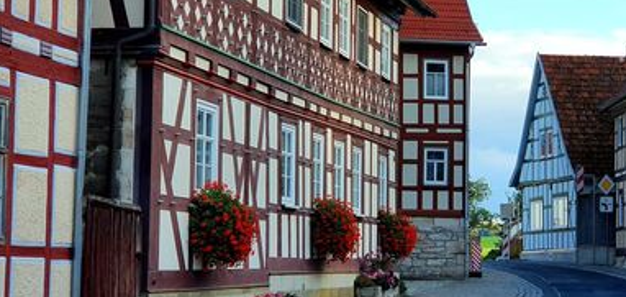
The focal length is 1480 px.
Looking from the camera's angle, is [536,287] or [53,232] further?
[536,287]

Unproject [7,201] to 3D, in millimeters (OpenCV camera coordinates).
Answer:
(-3010, 517, 14701)

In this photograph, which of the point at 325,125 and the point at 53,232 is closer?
the point at 53,232

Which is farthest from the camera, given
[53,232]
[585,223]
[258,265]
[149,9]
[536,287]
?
[585,223]

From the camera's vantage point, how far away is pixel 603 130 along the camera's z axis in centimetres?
6129

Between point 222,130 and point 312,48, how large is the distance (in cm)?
533

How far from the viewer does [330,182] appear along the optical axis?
91.2ft

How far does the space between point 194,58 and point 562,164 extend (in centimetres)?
4459

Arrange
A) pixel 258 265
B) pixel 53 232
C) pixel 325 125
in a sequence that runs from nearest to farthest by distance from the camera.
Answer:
pixel 53 232 → pixel 258 265 → pixel 325 125

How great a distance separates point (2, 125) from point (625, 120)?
144 feet

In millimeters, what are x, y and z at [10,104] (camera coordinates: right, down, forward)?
(-2987, -438, 14743)

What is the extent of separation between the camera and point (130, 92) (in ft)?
60.8

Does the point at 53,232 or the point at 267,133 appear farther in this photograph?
the point at 267,133

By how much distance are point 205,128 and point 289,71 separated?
13.5 feet

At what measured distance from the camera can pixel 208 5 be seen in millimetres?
20485

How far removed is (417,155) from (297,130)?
73.9ft

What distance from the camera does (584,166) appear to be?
5981cm

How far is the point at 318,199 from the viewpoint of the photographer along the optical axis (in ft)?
88.3

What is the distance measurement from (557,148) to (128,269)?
47.4 meters

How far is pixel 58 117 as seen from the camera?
15.7 metres

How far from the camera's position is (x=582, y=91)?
62098mm

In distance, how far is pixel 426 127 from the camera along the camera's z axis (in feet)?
156

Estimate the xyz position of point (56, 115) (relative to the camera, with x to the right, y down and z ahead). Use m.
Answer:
(-2.70, -0.35, 15.68)
